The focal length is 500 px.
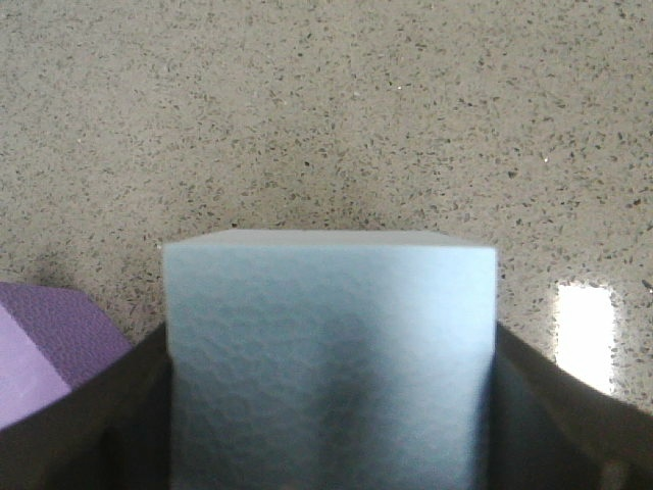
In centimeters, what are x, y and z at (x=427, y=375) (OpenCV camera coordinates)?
(1.8, 2.8, 9.1)

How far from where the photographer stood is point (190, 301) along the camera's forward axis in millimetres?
89

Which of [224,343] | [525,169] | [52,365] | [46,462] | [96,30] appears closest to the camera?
[46,462]

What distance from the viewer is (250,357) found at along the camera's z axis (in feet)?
0.294

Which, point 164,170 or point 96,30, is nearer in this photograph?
point 164,170

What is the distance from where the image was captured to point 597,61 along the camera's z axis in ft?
0.743

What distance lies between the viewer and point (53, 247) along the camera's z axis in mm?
257

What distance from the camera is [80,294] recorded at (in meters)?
0.243

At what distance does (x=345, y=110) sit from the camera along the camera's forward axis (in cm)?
24.4

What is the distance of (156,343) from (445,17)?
21.3cm

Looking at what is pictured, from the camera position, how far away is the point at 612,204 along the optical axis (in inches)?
8.34

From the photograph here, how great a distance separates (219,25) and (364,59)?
0.083 meters

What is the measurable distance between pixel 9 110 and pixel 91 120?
0.053m

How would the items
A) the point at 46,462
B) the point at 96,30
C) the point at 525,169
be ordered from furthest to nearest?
the point at 96,30 > the point at 525,169 > the point at 46,462

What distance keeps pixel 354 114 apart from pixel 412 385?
0.173 m

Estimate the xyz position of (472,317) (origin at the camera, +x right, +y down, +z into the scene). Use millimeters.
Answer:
(26, 17, 91)

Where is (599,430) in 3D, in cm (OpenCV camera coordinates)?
(3.7, 2.8, 6.8)

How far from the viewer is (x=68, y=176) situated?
0.265 meters

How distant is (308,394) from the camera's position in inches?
3.53

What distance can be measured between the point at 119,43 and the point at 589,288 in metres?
0.265

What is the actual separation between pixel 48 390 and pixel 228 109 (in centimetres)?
14.9

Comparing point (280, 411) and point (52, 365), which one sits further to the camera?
point (52, 365)

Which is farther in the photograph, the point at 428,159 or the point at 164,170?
the point at 164,170
